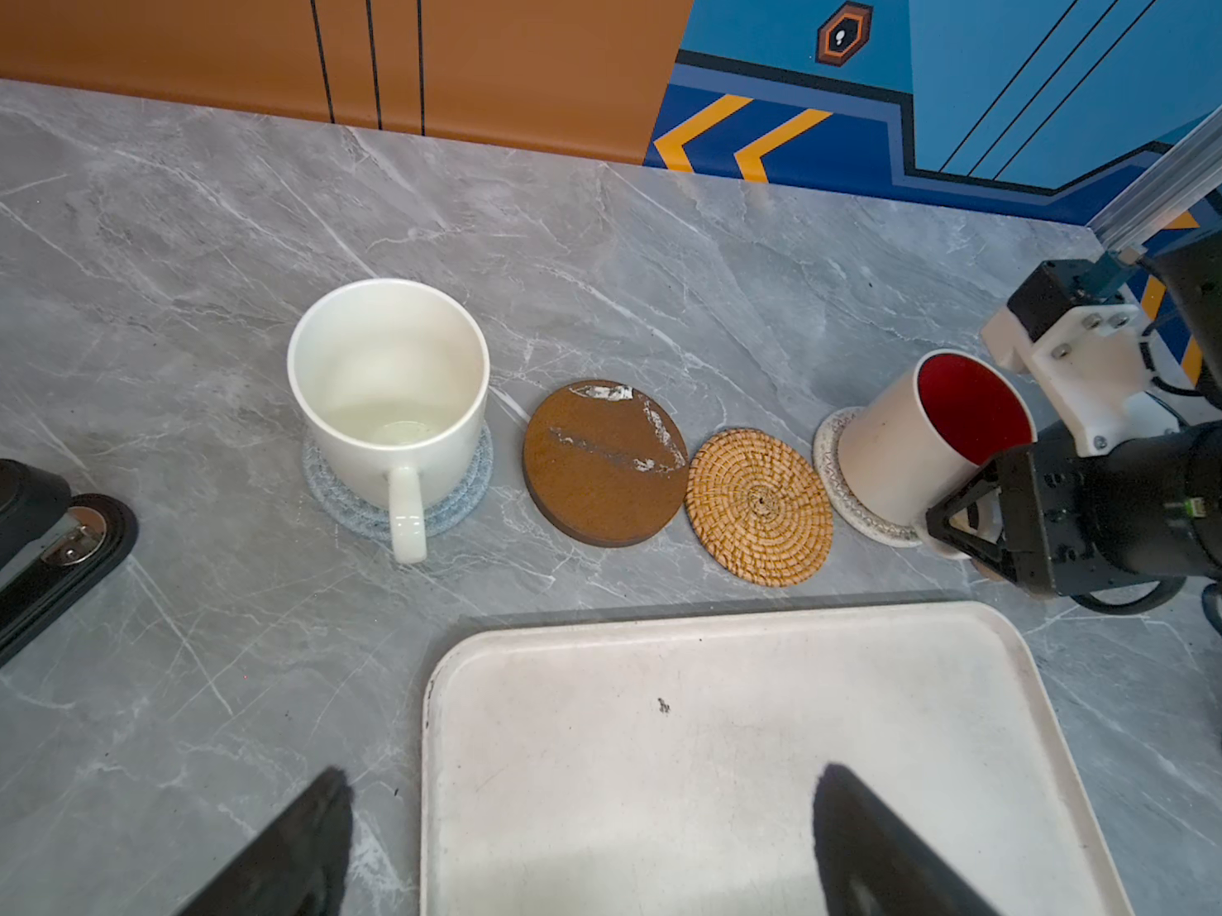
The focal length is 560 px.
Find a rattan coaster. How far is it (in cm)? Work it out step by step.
Position in the image: (756, 508)
Edges: (697, 451), (822, 566)
Size in the image = sqrt((822 - 697)**2 + (566 - 451)**2) = 170 px
Real size ~ 10.8 cm
Distance from the camera = focal length * real size / size in the image = 560 * 10.8 / 170 = 35.6 cm
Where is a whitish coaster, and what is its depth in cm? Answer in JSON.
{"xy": [835, 477], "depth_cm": 39.7}
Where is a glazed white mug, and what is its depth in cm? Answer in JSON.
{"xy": [389, 400], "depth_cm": 31.0}
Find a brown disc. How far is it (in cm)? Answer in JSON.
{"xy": [603, 465], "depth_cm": 35.4}
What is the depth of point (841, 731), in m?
0.325
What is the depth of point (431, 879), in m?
0.254
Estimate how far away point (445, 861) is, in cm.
25.8
